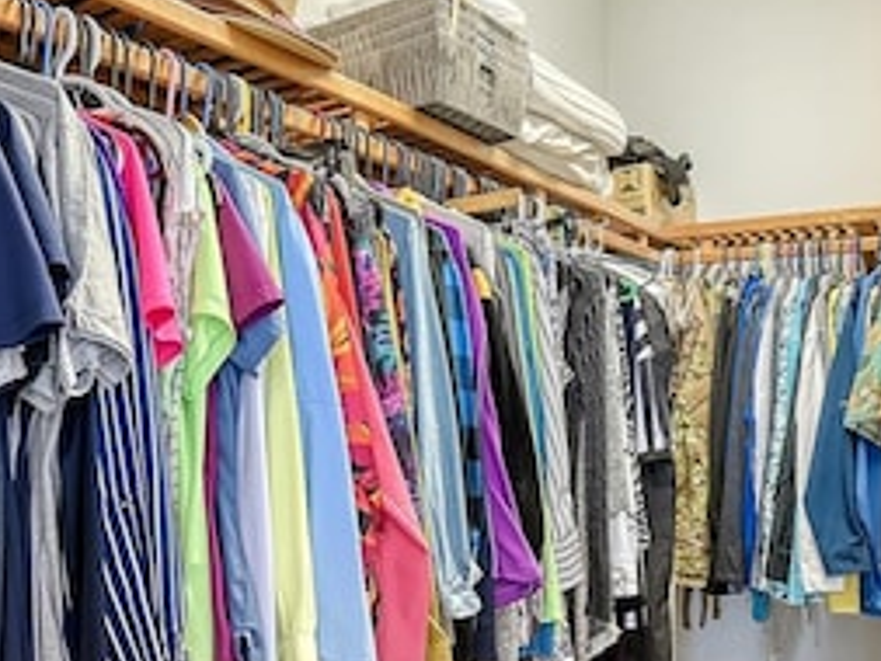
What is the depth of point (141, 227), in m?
0.928
